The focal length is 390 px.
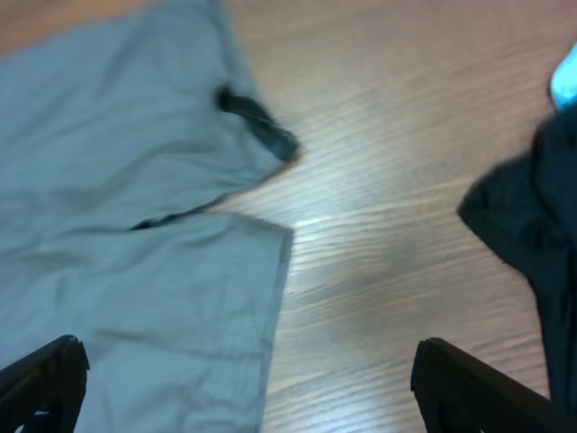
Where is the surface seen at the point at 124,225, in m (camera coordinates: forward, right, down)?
(0.459, -0.201, 0.011)

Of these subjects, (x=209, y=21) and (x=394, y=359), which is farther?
(x=209, y=21)

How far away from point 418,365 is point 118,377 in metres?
0.454

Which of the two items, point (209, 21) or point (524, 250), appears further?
point (209, 21)

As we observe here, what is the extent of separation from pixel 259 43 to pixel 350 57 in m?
0.106

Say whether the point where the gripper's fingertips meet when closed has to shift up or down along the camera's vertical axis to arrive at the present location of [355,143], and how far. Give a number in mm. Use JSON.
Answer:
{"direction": "up", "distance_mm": 114}

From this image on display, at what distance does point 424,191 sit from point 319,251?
0.419 ft

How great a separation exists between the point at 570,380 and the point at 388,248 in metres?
0.200

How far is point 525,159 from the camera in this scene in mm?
408

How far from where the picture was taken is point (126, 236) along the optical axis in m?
0.458

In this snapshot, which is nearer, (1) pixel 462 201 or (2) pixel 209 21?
(1) pixel 462 201

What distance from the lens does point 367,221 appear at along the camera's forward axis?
0.431 meters

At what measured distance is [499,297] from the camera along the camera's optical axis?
41.4 cm

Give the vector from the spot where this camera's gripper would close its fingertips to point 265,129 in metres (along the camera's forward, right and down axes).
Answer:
(0.330, -0.016, -0.129)

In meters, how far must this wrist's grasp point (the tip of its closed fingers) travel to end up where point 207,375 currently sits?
0.386

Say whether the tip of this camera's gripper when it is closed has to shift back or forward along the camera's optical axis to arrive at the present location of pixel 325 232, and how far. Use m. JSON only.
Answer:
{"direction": "forward", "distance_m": 0.340}

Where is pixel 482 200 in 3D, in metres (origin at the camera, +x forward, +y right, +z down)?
(0.413, 0.194, -0.016)

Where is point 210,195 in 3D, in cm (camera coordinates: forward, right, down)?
(45.0, -9.1, -2.5)

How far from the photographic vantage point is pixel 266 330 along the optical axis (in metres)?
0.436

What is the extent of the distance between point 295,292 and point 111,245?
231 millimetres

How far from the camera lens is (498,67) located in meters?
0.424

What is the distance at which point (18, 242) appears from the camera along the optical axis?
0.474 m

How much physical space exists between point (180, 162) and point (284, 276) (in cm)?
18.0

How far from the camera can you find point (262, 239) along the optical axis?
441 mm

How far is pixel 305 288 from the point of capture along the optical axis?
1.424ft
